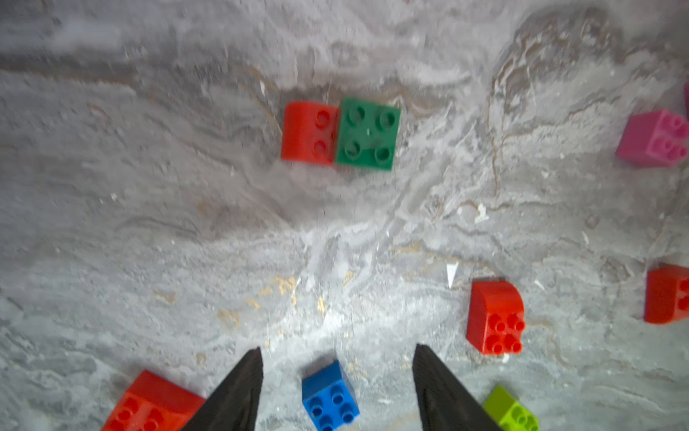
For the TCP to reach the dark green brick at <369, 121>, what translation is needed in the TCP frame? (Unit: centimetres) Reply in plain English.
Answer:
Along the gripper's own axes, the dark green brick at <369, 121> is offset from the fingertips by 1.7 cm right, 7.3 cm up and 7.5 cm forward.
For the TCP to reach the blue brick at <328, 400>, what translation is needed in the TCP frame? (Unit: centimetres) Reply in plain English.
Answer:
Along the gripper's own axes, the blue brick at <328, 400> is offset from the fingertips by 0.6 cm left, 9.1 cm down and 3.4 cm forward.
In this picture, how far from the camera is the small red lego brick at <496, 325>? (Unit: centimetres) Reply in plain English.
Answer:
The small red lego brick at <496, 325> appears at a camera distance of 17.6 cm.
In which lateral direction, left or right, does the small red lego brick at <496, 325> sit relative to the gripper? Reply in plain English.
Answer:
The side of the gripper that the small red lego brick at <496, 325> is on is the right.
